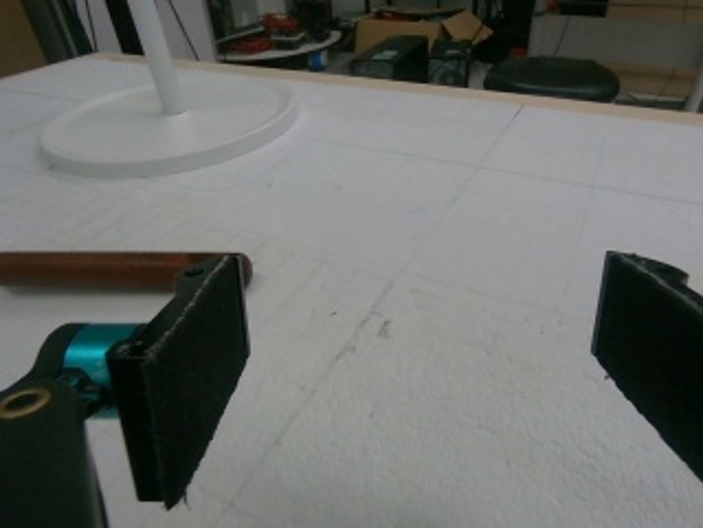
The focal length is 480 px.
the surface at <56, 40> depth: 73.6 in.
the handle at <113, 267> range from camera: 8.9 in.
proximity winner the surface at <313, 487> vs the surface at <275, 342>: The surface at <313, 487>.
distance from camera to the surface at <359, 449>: 6.3 in.
depth at the surface at <504, 346>: 7.5 in.
sensor-to-surface at <273, 300> distance: 8.8 in.
the surface at <93, 337> camera depth: 3.1 in.
the handle at <113, 267> to the surface at <313, 487> dist: 5.6 in.
